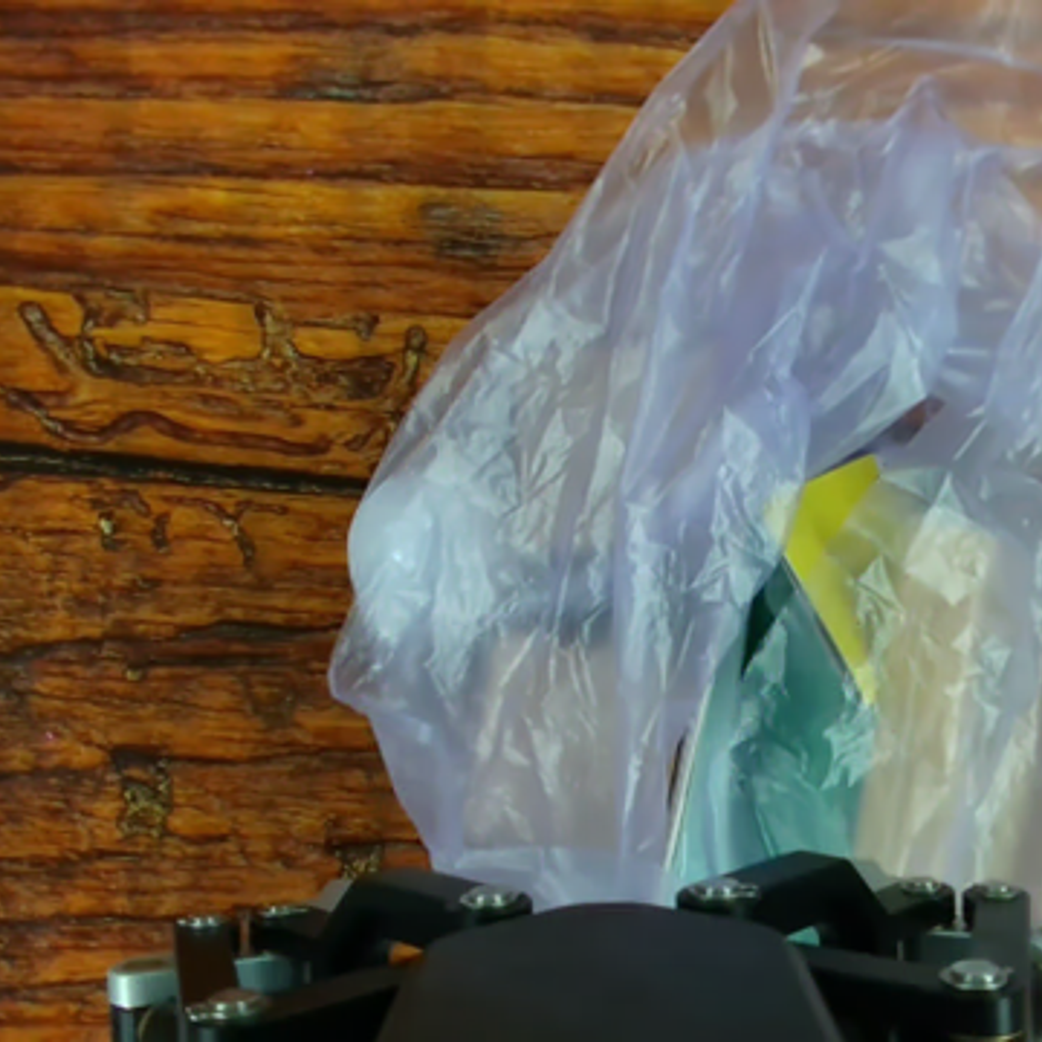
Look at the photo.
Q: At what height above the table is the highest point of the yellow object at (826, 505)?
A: 4.3 inches
